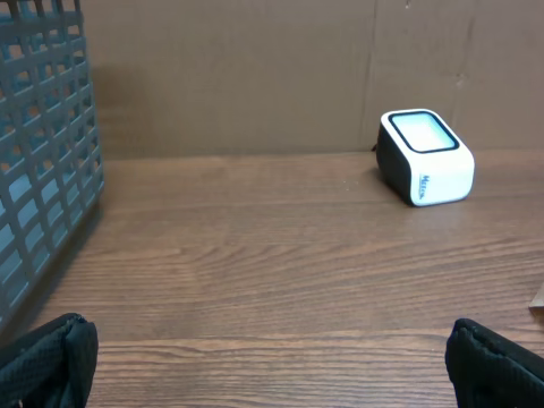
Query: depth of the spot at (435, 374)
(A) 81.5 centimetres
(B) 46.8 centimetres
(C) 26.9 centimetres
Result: (C)
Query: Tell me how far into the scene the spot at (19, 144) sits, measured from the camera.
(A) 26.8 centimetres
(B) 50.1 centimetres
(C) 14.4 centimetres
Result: (A)
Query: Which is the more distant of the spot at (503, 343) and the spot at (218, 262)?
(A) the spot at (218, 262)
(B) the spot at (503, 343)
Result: (A)
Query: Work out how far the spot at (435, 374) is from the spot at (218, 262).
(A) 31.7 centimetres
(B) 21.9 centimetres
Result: (B)
